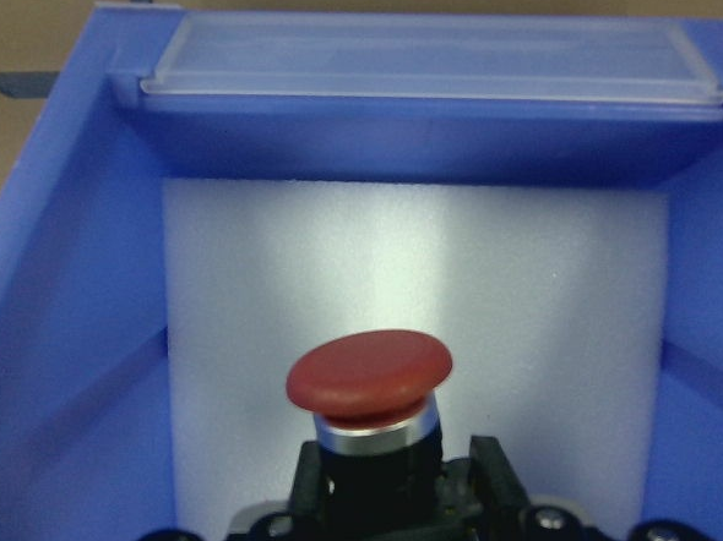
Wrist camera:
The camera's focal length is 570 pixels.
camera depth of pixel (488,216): 0.196 metres.
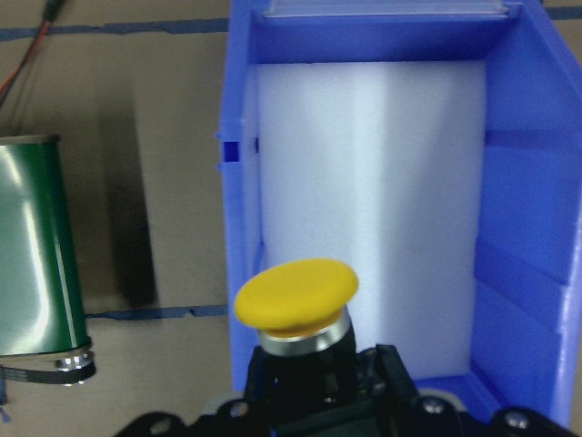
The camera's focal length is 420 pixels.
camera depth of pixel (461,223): 0.337 metres.
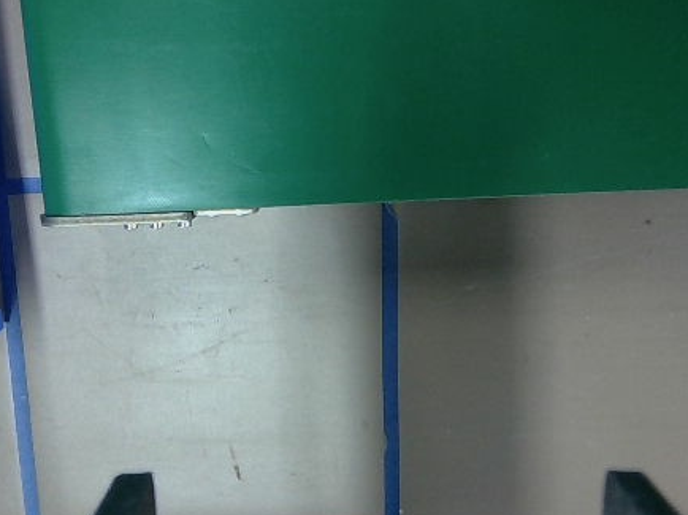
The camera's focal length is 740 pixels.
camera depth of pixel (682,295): 0.470 metres.
